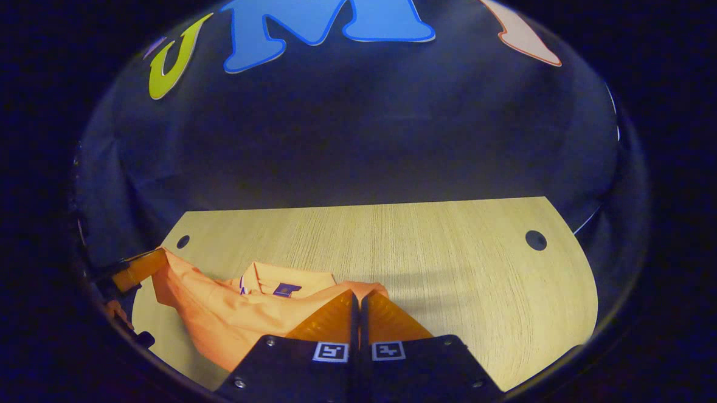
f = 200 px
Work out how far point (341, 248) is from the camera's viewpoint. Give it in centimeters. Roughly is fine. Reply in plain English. In this image, the depth of point (341, 248) is roughly 32 centimeters.
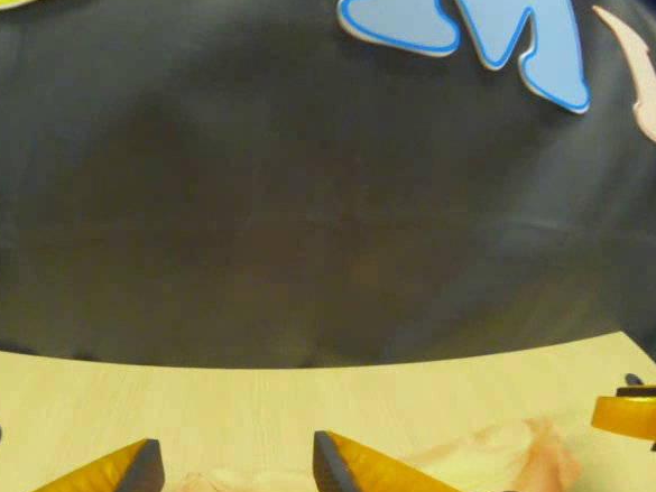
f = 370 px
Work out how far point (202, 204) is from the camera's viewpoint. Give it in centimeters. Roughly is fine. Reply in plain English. In this image, the depth of point (202, 204) is roughly 28 centimeters.
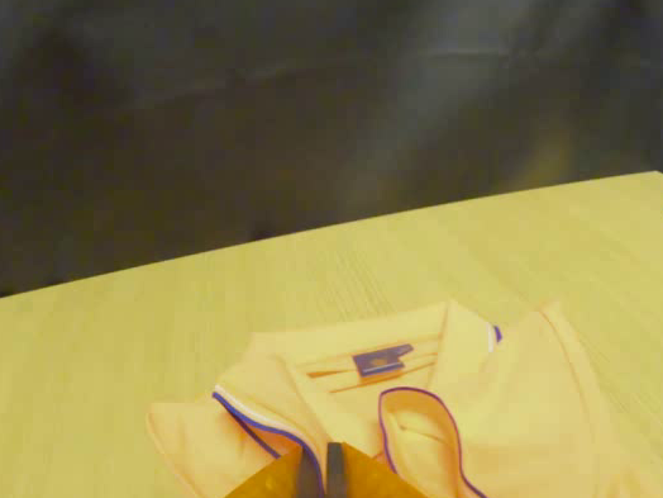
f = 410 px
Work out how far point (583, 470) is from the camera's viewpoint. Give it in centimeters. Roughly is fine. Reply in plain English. In this image, the depth of point (583, 470) is roughly 15 centimeters.
